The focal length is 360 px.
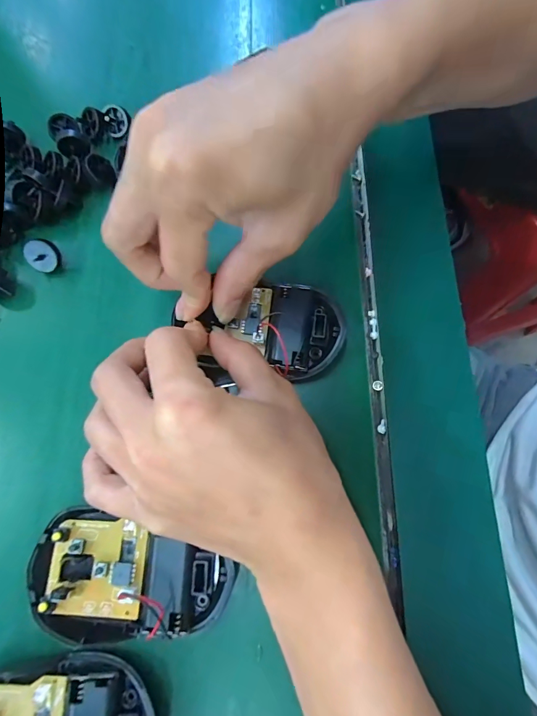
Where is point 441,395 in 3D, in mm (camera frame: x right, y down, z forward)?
(100, 22, 208)

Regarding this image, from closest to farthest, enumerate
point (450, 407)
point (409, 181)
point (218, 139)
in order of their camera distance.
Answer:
point (218, 139) → point (450, 407) → point (409, 181)

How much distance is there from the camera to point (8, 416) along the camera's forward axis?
8.14 inches

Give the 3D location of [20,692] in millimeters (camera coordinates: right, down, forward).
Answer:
(-113, 153, 163)

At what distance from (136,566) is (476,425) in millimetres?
192

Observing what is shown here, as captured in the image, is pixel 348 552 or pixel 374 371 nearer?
pixel 348 552

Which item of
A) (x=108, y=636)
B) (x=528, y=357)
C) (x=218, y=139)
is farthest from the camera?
(x=528, y=357)

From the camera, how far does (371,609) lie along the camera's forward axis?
0.412 ft

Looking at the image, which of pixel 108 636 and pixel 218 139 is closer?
pixel 218 139

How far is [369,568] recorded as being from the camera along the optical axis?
13.4 cm

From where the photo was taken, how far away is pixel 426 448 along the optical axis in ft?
0.65

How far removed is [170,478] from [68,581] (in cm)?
9.2

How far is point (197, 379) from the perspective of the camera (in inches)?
5.44

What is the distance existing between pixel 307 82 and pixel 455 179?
19.81 inches

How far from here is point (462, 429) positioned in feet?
0.65

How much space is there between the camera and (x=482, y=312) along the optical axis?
756mm

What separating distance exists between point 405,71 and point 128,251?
0.13 metres

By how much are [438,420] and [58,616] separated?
21.7cm

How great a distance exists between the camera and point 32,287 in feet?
0.75

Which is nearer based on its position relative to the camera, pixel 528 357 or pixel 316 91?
pixel 316 91

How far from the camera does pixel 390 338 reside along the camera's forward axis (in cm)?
22.2

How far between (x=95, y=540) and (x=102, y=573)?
17mm

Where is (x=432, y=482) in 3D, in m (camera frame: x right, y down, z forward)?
(0.086, 0.065, 0.188)
